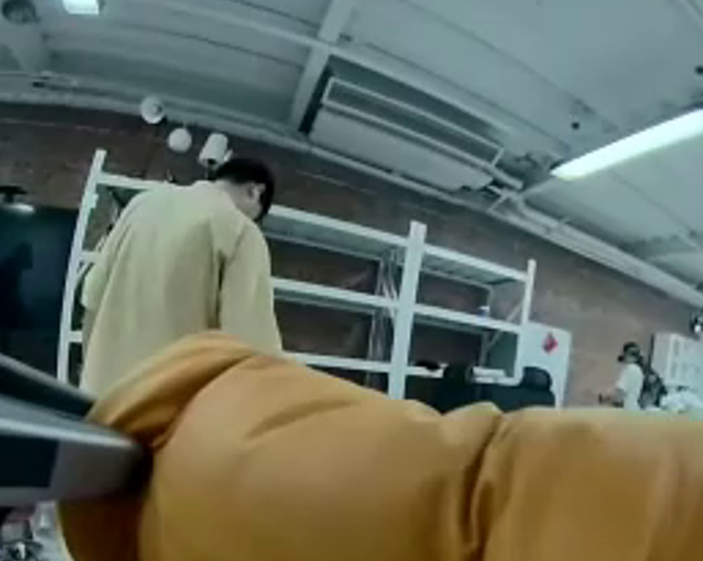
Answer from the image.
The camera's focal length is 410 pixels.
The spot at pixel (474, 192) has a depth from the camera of 3.55 meters.
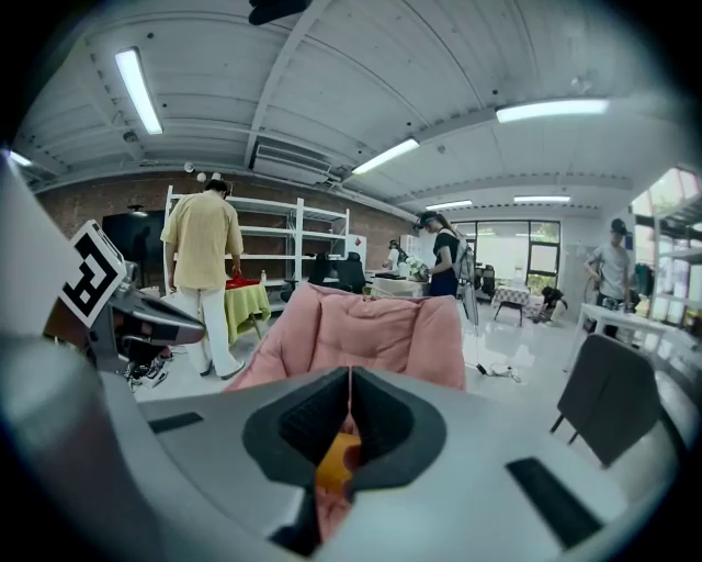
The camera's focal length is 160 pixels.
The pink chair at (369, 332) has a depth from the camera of 0.55 meters.
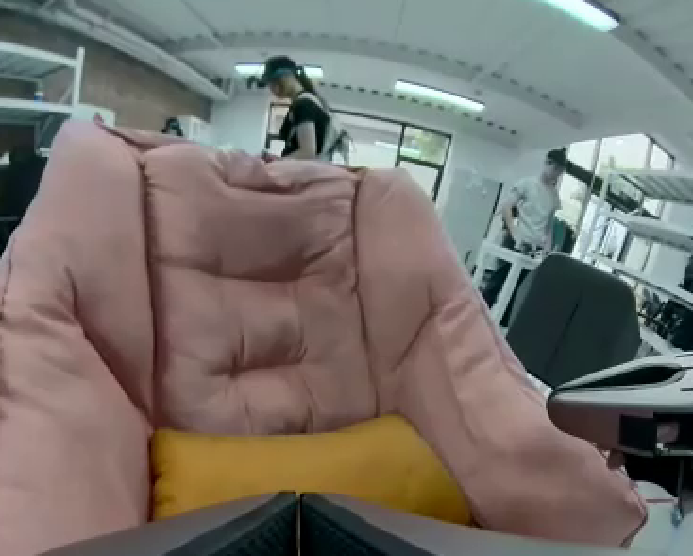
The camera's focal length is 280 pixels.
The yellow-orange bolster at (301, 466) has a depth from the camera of 0.24 meters.
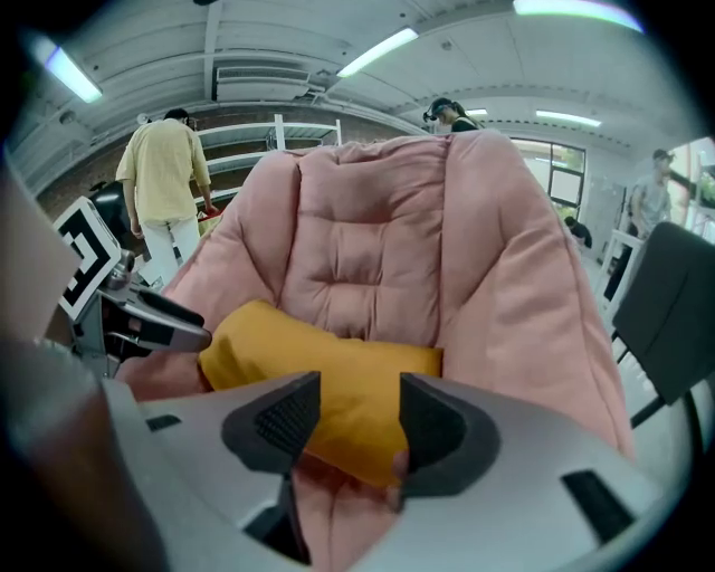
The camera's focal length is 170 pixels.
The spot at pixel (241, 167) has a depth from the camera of 1.89 meters.
